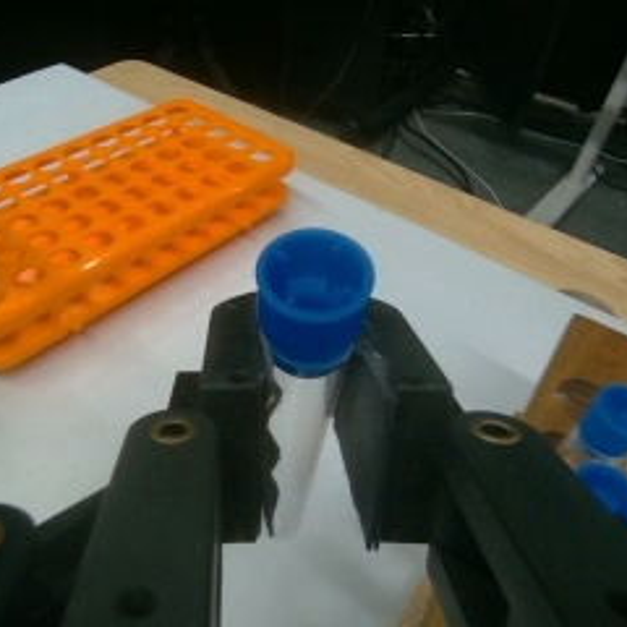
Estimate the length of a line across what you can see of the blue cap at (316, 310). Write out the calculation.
Physical span: about 2.1 cm
Edge pixels: (316, 228), (316, 374)
Span in the image = 374 - 228 = 146 px
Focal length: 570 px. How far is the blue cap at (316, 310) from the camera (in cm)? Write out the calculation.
Distance = focal length * physical span / span in the image = 570 * 2.1 / 146 = 8.2 cm
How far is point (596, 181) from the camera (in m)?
1.621
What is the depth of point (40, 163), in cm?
38.1
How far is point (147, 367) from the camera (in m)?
0.318
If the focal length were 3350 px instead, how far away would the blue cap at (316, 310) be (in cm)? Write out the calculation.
Distance = focal length * physical span / span in the image = 3350 * 2.1 / 146 = 48.2 cm
